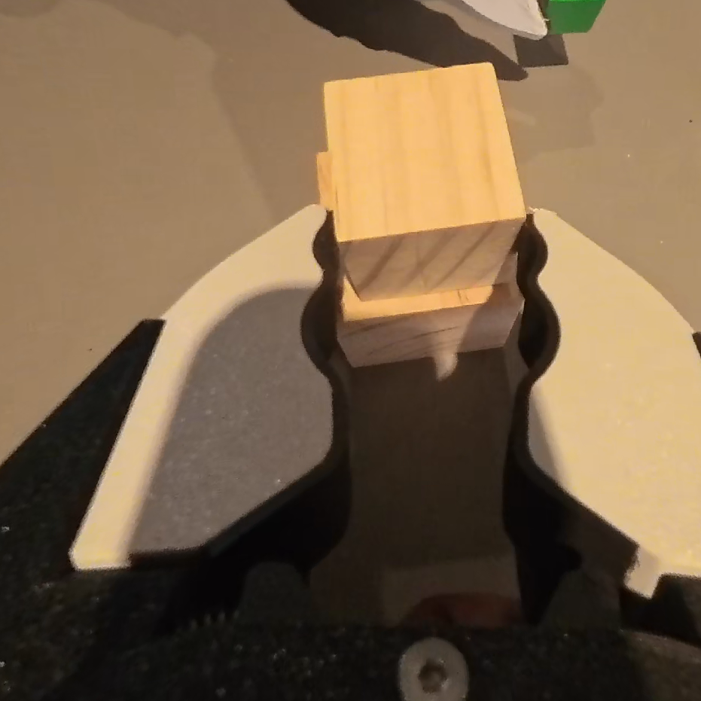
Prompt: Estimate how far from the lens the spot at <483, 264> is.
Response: About 0.137 m.

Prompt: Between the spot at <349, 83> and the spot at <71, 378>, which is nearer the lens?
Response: The closer one is the spot at <349, 83>.

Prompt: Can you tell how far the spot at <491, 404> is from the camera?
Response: Approximately 0.195 m.

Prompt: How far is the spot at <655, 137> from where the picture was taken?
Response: Close to 0.207 m.

